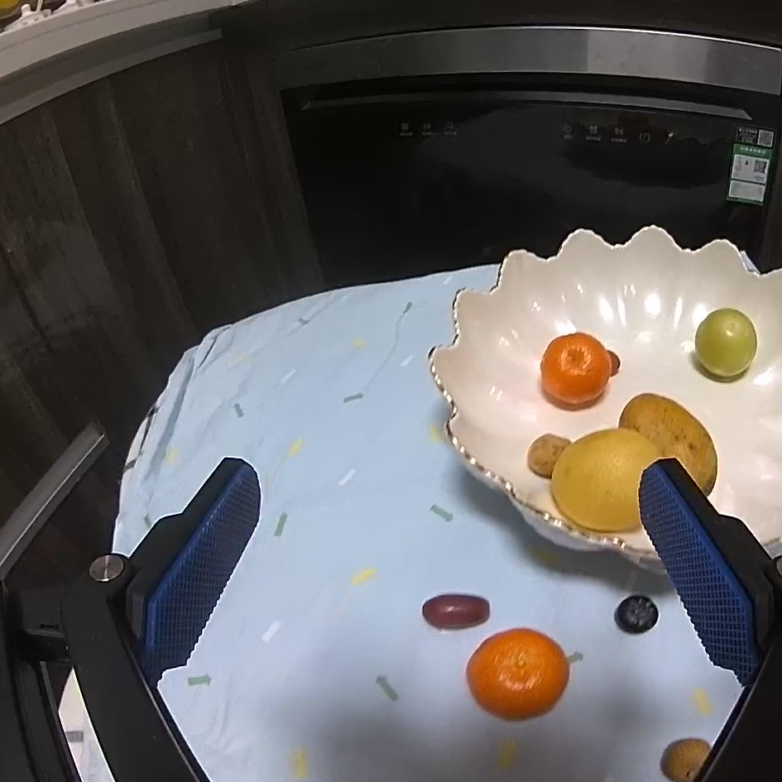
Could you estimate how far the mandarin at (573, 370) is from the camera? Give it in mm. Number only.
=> 317
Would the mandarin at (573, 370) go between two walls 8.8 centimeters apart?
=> yes
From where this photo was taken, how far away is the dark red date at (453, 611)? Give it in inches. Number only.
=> 8.8
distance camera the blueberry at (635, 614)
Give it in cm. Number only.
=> 21.0
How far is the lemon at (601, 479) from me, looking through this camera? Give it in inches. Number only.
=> 9.0
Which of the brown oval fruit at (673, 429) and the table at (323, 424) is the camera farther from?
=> table
